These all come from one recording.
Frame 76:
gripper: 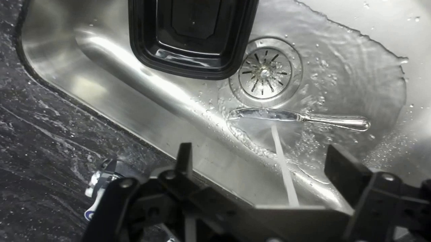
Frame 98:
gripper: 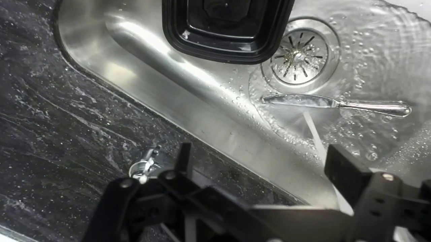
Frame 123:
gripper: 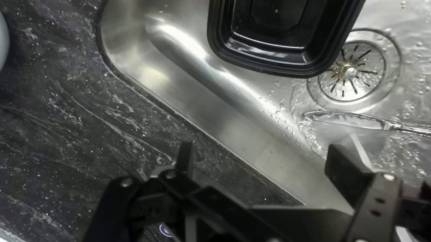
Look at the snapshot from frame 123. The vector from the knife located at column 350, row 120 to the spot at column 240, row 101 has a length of 6.4 inches.
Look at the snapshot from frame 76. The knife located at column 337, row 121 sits 16.1 inches from the camera.
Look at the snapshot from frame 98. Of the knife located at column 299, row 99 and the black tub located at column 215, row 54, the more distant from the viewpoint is the knife.
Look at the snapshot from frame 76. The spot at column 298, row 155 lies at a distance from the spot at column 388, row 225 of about 14.9 inches.
